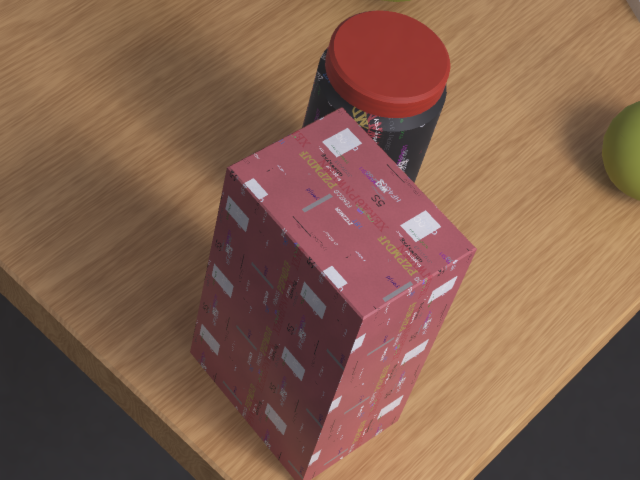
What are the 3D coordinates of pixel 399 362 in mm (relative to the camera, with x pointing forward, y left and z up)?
(680, -37, -58)

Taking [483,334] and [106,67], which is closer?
[483,334]

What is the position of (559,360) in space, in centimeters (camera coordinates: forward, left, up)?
(79.9, -13.2, -6.7)

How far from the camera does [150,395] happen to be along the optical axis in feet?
2.437

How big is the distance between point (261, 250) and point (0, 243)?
200 mm

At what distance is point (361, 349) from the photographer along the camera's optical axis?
0.627 meters

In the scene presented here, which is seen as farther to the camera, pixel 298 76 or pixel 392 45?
pixel 298 76

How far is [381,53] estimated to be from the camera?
0.711m

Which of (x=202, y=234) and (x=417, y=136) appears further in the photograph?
(x=202, y=234)

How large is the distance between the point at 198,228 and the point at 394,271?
0.716ft

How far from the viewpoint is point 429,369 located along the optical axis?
0.781 m

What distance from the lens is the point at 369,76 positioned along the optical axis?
2.300ft

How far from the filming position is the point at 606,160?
858 mm

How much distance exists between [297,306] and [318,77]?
138 mm

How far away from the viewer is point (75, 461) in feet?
4.661

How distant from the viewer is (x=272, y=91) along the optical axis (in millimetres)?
876

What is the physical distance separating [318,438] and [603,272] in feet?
0.786
